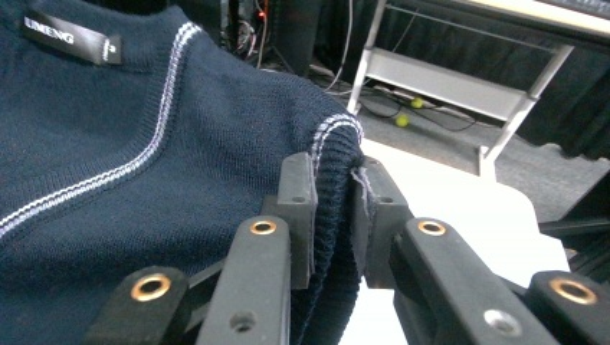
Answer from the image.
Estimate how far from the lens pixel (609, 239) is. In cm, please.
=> The depth is 92.7 cm.
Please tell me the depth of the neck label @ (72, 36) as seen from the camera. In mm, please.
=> I'd estimate 204 mm.
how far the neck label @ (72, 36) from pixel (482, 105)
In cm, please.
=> Estimated: 157.9 cm.
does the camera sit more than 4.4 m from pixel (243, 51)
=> no
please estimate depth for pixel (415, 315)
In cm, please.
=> It's roughly 6.9 cm from the lens.
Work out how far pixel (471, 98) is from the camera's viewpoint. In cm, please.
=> 143.2 cm from the camera.
